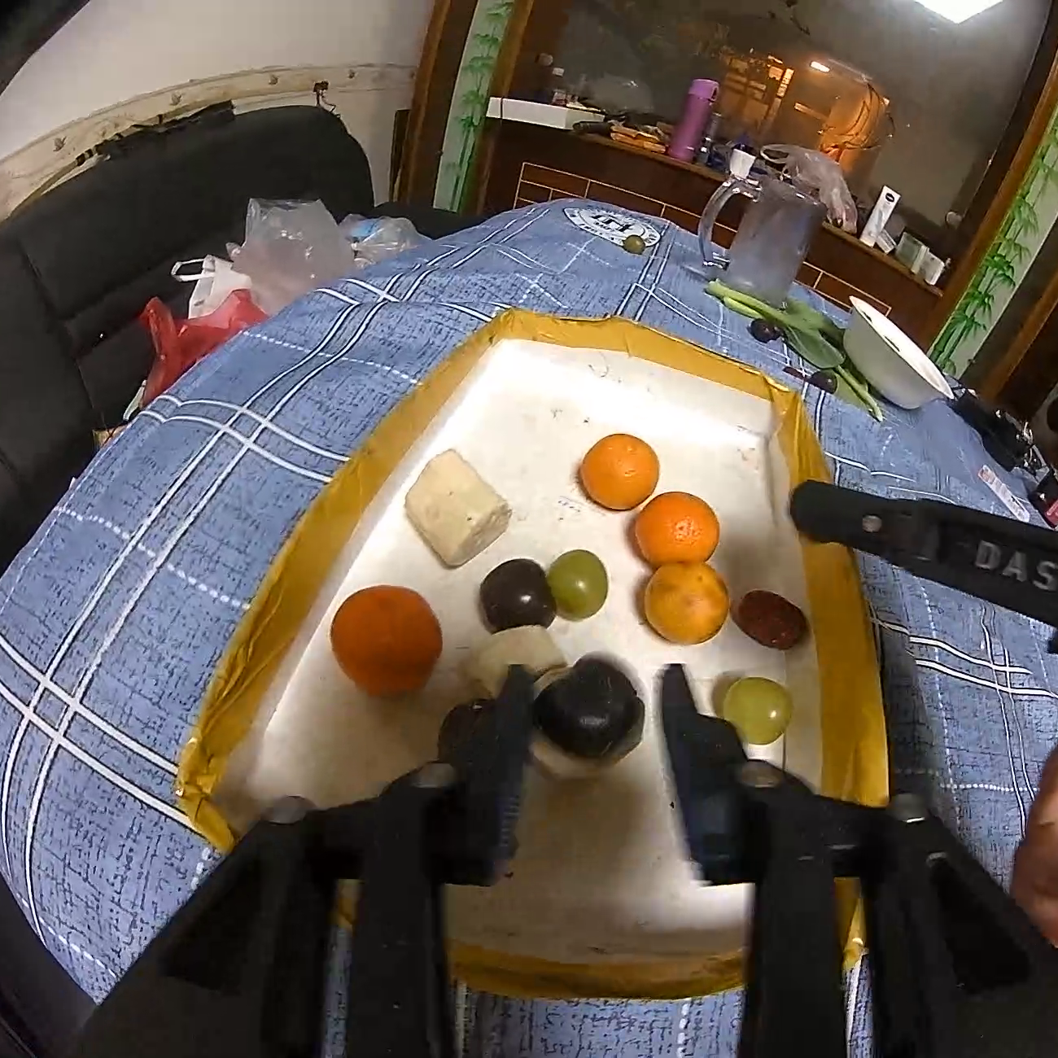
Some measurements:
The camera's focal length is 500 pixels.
[request] If the arm drove the camera straight at either of the red fruit at pixel (x=771, y=619) or the blurred dark plum at the same speed, which would leave less time to stop before impact?
1: the blurred dark plum
2: the red fruit
[reply] 1: the blurred dark plum
[request] If someone meant to list the red fruit at pixel (x=771, y=619) and the blurred dark plum from right to left but mistakenly went left to right, which would they name first, the red fruit at pixel (x=771, y=619) or the blurred dark plum?
1: the red fruit
2: the blurred dark plum
[reply] 2: the blurred dark plum
[request] If the red fruit at pixel (x=771, y=619) and the blurred dark plum were lined up directly in front of the lens without changing how far each is from it, which would be at least partly hidden, the blurred dark plum or the red fruit at pixel (x=771, y=619)?
1: the red fruit
2: the blurred dark plum
[reply] 1: the red fruit
[request] Nudge the blurred dark plum a little leftward in the picture: are the red fruit at pixel (x=771, y=619) and the blurred dark plum then closer together or further apart?
1: closer together
2: further apart
[reply] 2: further apart
